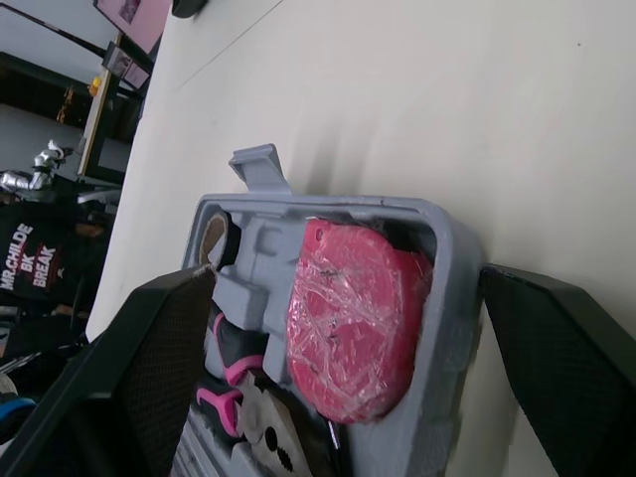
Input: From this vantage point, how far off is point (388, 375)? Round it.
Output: 10 cm
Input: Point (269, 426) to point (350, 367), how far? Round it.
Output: 5 cm
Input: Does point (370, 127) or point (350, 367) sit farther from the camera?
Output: Point (370, 127)
